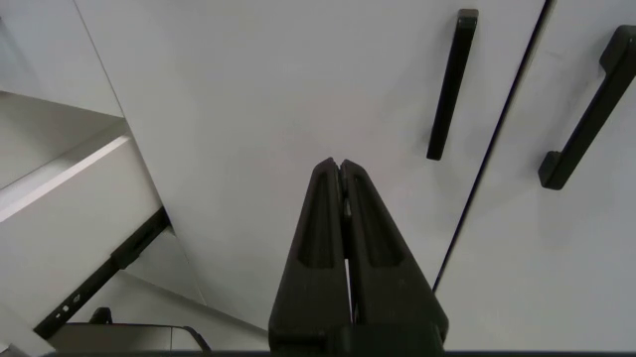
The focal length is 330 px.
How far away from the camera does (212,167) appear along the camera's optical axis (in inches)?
15.00

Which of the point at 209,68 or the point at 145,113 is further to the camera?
the point at 145,113

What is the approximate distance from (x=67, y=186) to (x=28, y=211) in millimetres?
42

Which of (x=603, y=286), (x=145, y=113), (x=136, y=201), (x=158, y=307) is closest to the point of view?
(x=603, y=286)

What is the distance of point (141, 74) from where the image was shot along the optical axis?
1.093 ft

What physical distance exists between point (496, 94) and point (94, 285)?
517 mm

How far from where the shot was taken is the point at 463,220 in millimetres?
299

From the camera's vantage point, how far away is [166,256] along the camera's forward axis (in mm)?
590

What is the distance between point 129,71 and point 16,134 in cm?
33.6

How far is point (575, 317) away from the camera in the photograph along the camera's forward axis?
317 millimetres

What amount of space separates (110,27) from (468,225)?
39.0 cm

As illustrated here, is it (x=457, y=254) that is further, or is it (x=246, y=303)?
(x=246, y=303)

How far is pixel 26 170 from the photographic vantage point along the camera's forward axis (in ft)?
1.846

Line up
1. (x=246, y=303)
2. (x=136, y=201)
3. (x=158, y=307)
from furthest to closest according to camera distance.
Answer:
(x=158, y=307) → (x=246, y=303) → (x=136, y=201)

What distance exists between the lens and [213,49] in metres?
0.283

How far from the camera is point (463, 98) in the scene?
9.06 inches

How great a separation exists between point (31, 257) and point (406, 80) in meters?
0.433

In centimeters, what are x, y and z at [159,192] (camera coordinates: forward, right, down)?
(46.1, -22.7, 1.6)

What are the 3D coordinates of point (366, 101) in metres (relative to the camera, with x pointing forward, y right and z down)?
(0.259, 0.039, -0.065)

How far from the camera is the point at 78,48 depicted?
345mm

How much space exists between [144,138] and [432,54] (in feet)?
1.131

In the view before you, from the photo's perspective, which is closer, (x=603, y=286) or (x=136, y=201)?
(x=603, y=286)

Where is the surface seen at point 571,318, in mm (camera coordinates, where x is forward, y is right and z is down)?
(319, 252, 136)
